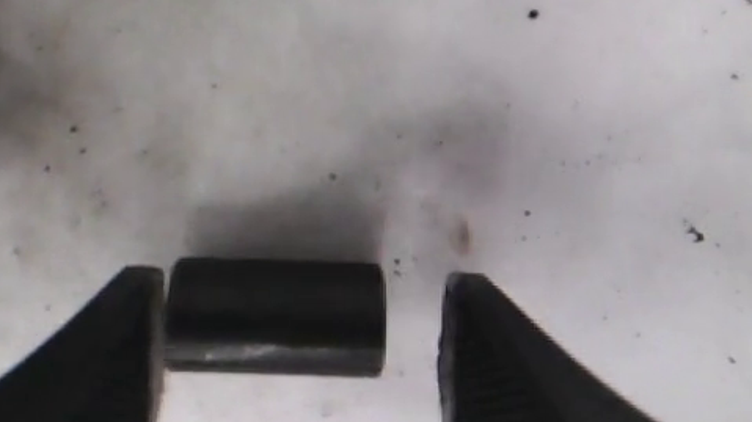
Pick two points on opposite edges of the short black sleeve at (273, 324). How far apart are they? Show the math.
Real span ≈ 1.7 cm
Edge pixels: (272, 372), (276, 259)
Span in the image = √((276 − 272)² + (372 − 259)²) = 113 px
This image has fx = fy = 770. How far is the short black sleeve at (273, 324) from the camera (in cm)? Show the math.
Depth = focal length × real span / span in the image = 770 × 1.7 / 113 = 11.6 cm
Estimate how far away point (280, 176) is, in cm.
12.8
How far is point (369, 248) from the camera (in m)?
0.132
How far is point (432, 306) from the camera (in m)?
0.136
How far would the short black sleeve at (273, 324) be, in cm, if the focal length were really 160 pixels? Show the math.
Depth = focal length × real span / span in the image = 160 × 1.7 / 113 = 2.4 cm
